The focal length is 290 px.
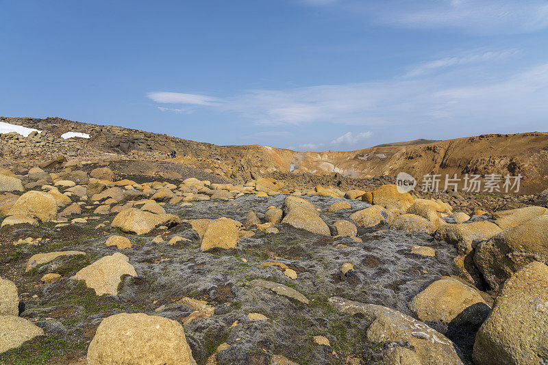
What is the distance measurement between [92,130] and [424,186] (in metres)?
49.5

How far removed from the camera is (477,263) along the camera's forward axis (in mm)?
8070

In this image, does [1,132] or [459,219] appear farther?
[1,132]

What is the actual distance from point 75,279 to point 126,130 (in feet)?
151

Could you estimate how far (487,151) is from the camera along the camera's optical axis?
3850 cm

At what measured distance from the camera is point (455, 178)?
38969mm

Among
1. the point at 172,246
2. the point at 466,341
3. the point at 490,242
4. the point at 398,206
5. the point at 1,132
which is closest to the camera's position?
the point at 466,341

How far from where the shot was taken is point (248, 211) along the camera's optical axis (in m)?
15.8

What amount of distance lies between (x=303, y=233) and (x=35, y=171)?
1998 cm

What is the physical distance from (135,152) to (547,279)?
41538 mm

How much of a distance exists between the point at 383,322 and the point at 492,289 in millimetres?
4337

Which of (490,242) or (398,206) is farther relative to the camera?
(398,206)

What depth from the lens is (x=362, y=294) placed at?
274 inches

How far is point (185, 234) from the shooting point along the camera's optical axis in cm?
1118

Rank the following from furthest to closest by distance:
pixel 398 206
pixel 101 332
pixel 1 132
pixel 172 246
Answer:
pixel 1 132, pixel 398 206, pixel 172 246, pixel 101 332

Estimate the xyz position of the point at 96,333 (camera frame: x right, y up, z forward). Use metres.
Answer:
(-2.31, -1.98, 3.79)

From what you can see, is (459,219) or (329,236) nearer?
(329,236)

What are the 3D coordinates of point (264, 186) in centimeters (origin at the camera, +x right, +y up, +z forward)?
(-86, -33, 2516)

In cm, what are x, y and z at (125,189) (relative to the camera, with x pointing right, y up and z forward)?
(-954, -46, 1862)

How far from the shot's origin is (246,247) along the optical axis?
10266 millimetres

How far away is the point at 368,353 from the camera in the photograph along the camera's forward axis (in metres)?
4.84

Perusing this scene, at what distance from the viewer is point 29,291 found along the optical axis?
6.63 m

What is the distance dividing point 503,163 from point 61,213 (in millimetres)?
44011
